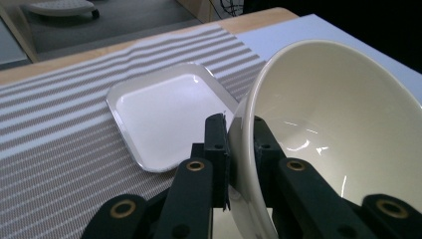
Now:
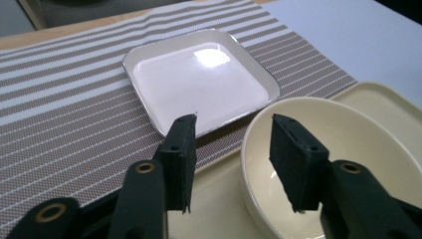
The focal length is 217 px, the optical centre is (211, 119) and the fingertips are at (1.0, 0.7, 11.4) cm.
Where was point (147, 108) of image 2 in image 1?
[128, 140]
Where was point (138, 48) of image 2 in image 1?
[121, 83]
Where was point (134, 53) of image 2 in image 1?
[117, 87]
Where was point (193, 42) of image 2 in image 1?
[172, 75]
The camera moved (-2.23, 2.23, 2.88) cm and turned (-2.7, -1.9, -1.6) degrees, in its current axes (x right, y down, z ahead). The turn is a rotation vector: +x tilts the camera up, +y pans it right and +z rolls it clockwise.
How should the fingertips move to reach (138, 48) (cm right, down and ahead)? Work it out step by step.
Same point in image 1: (121, 83)
Lens distortion: small
With the camera's turn undone = (121, 83) rotated by (2.7, 1.9, 1.6) degrees = (130, 71)
Shift in y = 71 - 48 = 23 px
Pixels from centre = 71 - 119 = -48 px
Depth = (focal length × move down - pixels from centre × move ahead) / shift = (217 × 2.23 - (-48) × 2.88) / 23 = (483.91 - (-138.24)) / 23 = 622.15 / 23 = 27.1 cm
Right of the camera = (x - centre x) × depth / focal length = (138 - 211) × 27.1 / 217 = -9.1 cm
Down from the camera = (y - centre y) × depth / focal length = (48 - 119) × 27.1 / 217 = -8.9 cm
From the fingertips = (right, down, depth) - fingertips = (-9.1, -8.9, 27.1) - (1.0, 0.7, 11.4) = (-10.1, -9.6, 15.7) cm
If I closed now, would that point be between the fingertips? no
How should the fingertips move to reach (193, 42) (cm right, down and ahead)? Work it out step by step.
Same point in image 1: (172, 75)
Lens distortion: small
With the camera's turn undone = (172, 75) rotated by (2.7, 1.9, 1.6) degrees = (180, 64)
Shift in y = 64 - 42 = 22 px
Pixels from centre = 64 - 119 = -55 px
Depth = (focal length × move down - pixels from centre × move ahead) / shift = (217 × 2.23 - (-55) × 2.88) / 22 = (483.91 - (-158.4)) / 22 = 642.31 / 22 = 29.2 cm
Right of the camera = (x - centre x) × depth / focal length = (193 - 211) × 29.2 / 217 = -2.4 cm
Down from the camera = (y - centre y) × depth / focal length = (42 - 119) × 29.2 / 217 = -10.4 cm
From the fingertips = (right, down, depth) - fingertips = (-2.4, -10.4, 29.2) - (1.0, 0.7, 11.4) = (-3.4, -11.1, 17.8) cm
If I closed now, would that point be between the fingertips? no
